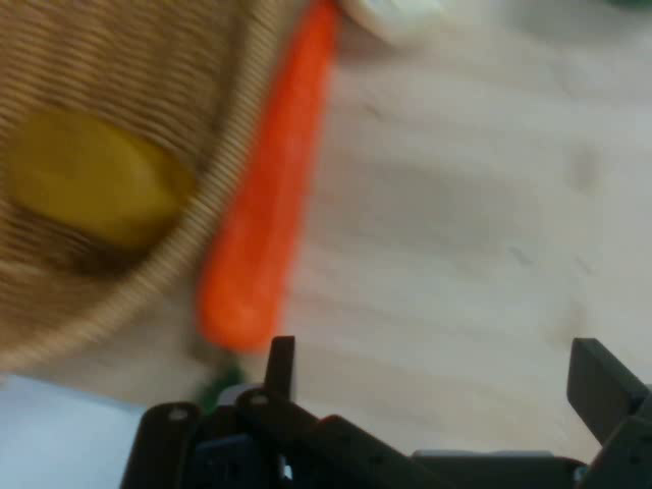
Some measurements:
For the surface at [87, 223] and the surface at [66, 355], whose distance to the camera is larger? Answer in JSON.
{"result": "surface at [66, 355]"}
How far away from the viewer does the surface at [271, 97] sit in cm? Answer in JSON.
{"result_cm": 28.5}
distance camera the surface at [560, 428]
[cm] Answer in JSON.
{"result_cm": 28.0}
the depth at the surface at [545, 100] in cm? Answer in JSON.
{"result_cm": 29.8}
how far is it the surface at [545, 100] to the surface at [271, 97]
[cm] Answer in JSON.
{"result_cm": 13.1}
Say the depth of the surface at [440, 439]. [cm] Answer in JSON.
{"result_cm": 28.6}
the depth at the surface at [90, 408] in cm? Answer in JSON.
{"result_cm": 30.6}
